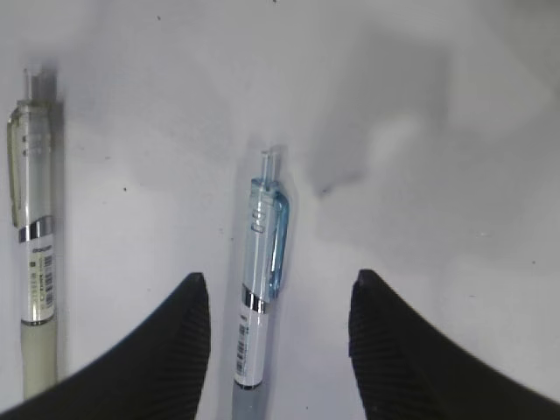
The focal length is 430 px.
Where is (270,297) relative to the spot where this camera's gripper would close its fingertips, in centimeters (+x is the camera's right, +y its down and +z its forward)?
(-0.3, 1.7, 5.1)

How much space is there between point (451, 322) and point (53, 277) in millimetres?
162

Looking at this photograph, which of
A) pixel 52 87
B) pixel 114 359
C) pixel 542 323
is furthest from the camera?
pixel 542 323

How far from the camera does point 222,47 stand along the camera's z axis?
156 mm

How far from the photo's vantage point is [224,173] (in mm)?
166

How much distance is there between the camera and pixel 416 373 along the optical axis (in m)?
0.072

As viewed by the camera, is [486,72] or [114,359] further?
[486,72]

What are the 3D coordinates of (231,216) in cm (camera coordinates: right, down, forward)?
(-2.0, 0.9, 16.9)

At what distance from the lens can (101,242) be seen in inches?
6.69

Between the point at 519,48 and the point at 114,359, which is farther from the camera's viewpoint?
the point at 519,48

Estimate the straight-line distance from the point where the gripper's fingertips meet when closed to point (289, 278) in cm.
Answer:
5.6

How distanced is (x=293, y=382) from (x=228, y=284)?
0.053 m

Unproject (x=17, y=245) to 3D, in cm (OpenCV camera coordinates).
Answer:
(-10.1, 2.0, 16.6)

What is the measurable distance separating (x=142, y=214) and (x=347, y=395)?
11.6 centimetres

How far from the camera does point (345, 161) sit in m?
0.166

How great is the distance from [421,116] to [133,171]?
11.1 centimetres

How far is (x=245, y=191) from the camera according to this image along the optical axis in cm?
16.7

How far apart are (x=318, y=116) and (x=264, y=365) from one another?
0.347ft

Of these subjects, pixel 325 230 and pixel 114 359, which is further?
pixel 325 230

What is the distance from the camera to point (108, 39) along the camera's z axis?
0.507 ft

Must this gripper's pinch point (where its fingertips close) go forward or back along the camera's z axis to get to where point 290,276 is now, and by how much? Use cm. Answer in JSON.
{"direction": "forward", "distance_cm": 5.4}

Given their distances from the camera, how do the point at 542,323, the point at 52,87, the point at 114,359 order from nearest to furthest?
the point at 114,359, the point at 52,87, the point at 542,323

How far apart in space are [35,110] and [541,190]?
0.627ft

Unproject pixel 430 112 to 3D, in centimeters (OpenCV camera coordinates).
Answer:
(5.6, -3.1, 16.3)

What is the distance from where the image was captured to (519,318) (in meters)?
0.182

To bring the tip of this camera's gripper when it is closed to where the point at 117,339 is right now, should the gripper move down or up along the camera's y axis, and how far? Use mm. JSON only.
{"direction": "down", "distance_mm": 35}

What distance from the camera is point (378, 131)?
0.164 metres
